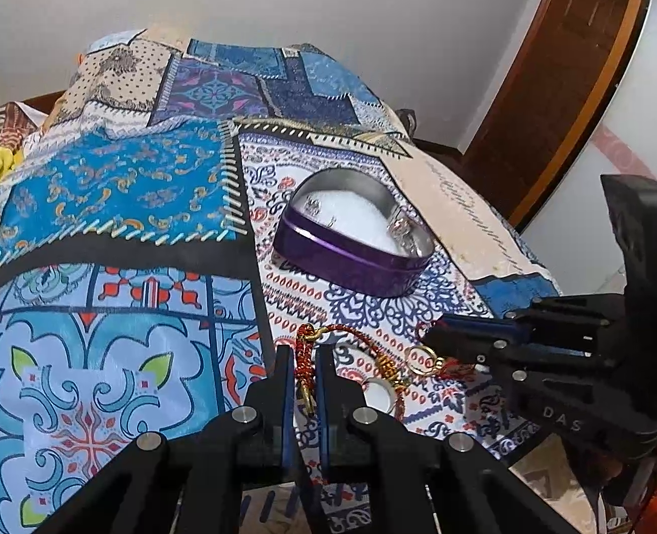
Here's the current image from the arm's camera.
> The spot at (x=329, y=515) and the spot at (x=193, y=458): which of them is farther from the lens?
spot at (x=329, y=515)
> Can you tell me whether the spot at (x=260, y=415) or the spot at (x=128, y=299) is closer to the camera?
spot at (x=260, y=415)
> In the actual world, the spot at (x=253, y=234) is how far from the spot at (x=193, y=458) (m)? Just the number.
0.168
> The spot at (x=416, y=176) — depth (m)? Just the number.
0.369
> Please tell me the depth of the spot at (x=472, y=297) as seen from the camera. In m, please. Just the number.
0.221
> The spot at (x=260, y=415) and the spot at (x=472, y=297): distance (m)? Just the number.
0.195
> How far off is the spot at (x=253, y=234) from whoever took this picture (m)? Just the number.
0.210
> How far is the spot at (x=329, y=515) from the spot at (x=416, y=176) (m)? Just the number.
0.364
